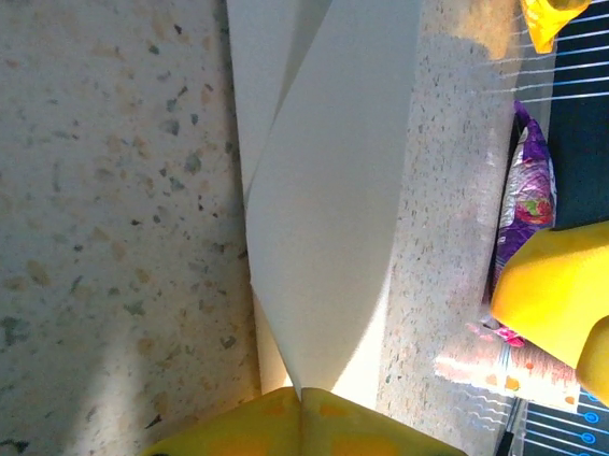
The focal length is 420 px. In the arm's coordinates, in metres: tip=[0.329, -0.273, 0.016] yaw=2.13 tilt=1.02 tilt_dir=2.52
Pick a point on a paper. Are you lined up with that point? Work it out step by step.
Paper: at (322, 115)
Spot straight below the gripper: (270, 401)
Gap right in the image ≈ 0.015 m
Gap up in the image ≈ 0.066 m
Image right, in the arm's axes = (cos(yaw), sin(yaw)) = (cos(2.13), sin(2.13)) = (-0.531, 0.848)
Image up, in the arm's axes = (-sin(yaw), cos(yaw)) = (-0.848, -0.531)
Move = gap right × image right + gap up × image up = 0.015 × (-0.531, 0.848) + 0.066 × (-0.848, -0.531) = (-0.064, -0.022) m
New position = tip + move = (0.329, -0.273) + (-0.064, -0.022) = (0.265, -0.295) m
Length of the move = √((-0.064)² + (-0.022)²) = 0.068 m
Lined up (within 0.02 m)? 0.068 ≥ 0.02, so no
